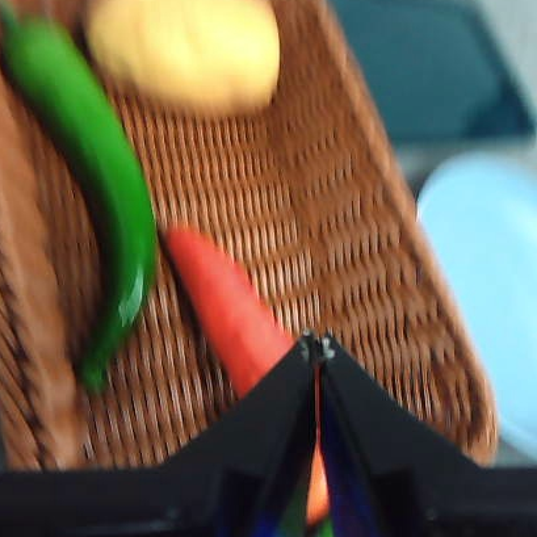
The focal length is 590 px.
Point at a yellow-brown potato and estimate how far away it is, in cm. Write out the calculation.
Position in the image: (183, 29)
Edges: (91, 1), (278, 60)
Apparent size = sqrt((278 - 91)^2 + (60 - 1)^2) = 196 px
Real size ≈ 8.9 cm
Distance from the camera = focal length * real size / apparent size = 590 * 8.9 / 196 = 26.8 cm
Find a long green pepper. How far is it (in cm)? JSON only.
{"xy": [51, 74], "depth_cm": 25.3}
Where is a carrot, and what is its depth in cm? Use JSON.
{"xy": [250, 343], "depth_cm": 24.4}
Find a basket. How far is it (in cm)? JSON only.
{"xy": [297, 187], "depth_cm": 32.6}
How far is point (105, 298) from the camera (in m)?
0.250
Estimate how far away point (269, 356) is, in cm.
24.5
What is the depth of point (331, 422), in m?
0.103
